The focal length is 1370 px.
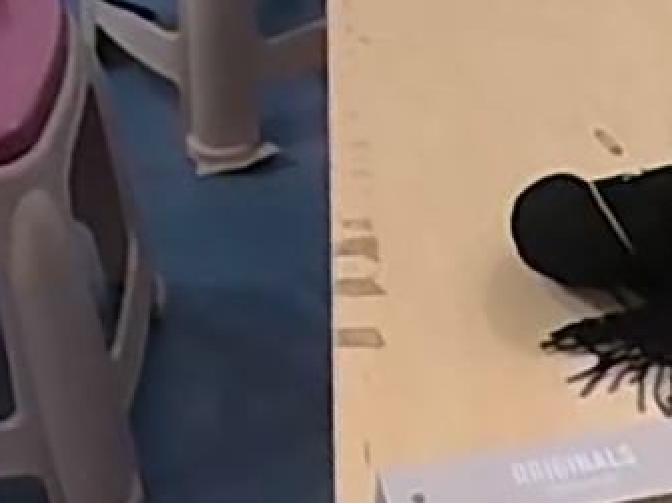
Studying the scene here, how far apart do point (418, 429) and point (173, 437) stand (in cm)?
103.8

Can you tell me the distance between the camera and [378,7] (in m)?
0.744

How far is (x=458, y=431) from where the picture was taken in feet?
1.694

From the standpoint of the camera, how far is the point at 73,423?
1344mm

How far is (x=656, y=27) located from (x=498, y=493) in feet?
1.045

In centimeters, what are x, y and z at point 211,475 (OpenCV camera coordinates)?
(-13.3, 23.9, 147.6)

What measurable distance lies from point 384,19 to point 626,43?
0.130 meters

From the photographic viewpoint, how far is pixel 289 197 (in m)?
1.734

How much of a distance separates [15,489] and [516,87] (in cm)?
88.4

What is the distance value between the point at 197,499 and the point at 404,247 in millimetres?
910

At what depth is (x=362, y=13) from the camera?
2.418 ft

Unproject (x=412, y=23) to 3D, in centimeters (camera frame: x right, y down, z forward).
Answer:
(4.1, -12.3, 72.6)

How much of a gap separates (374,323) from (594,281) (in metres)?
0.091

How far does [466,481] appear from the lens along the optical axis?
1.546 feet

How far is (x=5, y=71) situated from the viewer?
1.322m

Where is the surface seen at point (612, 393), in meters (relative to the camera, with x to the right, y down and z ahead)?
(0.106, 0.054, 0.526)

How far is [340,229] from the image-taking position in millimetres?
601

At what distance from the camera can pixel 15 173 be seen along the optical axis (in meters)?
1.182
